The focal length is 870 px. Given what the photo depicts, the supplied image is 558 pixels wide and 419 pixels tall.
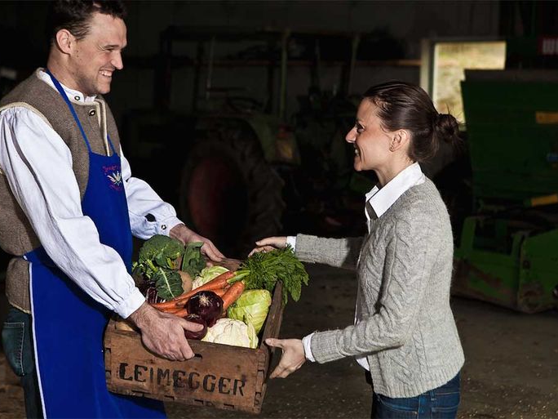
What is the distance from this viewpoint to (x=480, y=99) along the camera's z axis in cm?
693

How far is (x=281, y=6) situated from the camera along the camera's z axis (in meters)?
11.6

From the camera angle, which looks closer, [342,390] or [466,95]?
[342,390]

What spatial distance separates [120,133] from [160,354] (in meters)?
8.05

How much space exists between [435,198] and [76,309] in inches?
44.0

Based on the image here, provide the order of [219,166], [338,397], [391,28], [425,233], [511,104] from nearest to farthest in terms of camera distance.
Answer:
[425,233]
[338,397]
[511,104]
[219,166]
[391,28]

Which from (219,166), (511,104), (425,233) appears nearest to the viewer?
(425,233)

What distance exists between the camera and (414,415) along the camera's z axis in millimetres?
2459

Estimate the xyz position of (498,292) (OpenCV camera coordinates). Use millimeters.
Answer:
(1590, 604, 6289)

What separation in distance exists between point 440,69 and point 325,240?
328 inches

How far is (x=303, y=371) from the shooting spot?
5128mm

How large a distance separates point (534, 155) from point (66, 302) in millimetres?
5159

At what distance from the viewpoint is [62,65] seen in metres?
2.57

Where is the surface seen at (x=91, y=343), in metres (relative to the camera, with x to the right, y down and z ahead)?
(-0.57, 0.40, 2.63)

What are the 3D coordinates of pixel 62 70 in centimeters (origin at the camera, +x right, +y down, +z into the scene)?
(-64, -41, 258)

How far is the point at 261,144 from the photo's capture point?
7.74 metres

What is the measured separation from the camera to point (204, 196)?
8336 mm

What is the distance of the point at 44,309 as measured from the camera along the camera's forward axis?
2574 millimetres

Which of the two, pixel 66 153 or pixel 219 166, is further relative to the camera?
pixel 219 166

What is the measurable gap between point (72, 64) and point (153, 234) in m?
0.79

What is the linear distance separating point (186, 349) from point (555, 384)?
314 cm

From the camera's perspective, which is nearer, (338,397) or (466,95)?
(338,397)

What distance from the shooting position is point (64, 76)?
102 inches
